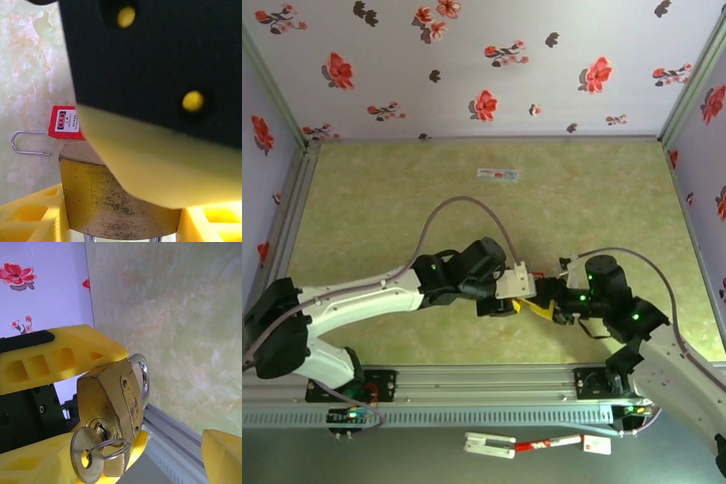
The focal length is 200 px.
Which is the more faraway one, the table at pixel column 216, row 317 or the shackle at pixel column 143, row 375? The table.
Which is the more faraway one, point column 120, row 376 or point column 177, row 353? Point column 177, row 353.
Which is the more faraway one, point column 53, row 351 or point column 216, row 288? Point column 216, row 288.
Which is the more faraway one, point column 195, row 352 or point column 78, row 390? Point column 195, row 352.
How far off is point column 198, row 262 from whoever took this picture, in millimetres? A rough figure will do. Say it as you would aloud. Two hundred nineteen millimetres.
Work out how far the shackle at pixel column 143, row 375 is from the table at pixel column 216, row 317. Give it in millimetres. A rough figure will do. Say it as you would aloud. One hundred twenty-nine millimetres.
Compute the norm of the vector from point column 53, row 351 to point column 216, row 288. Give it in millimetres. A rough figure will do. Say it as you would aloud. One hundred eighty-seven millimetres.
